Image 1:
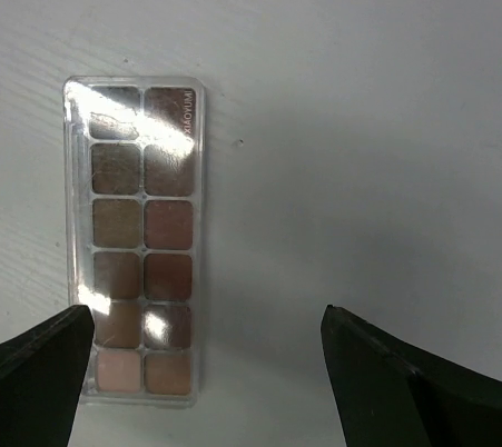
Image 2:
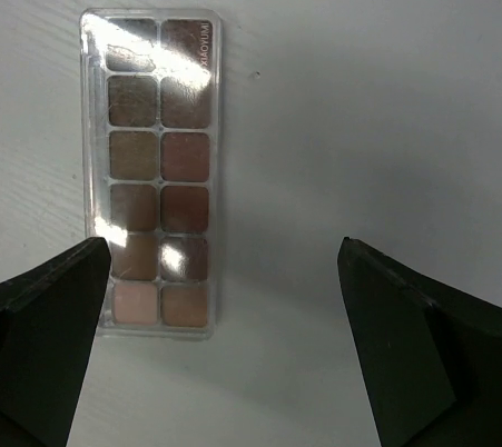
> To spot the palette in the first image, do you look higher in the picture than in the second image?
No
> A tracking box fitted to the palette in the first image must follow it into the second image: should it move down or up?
Up
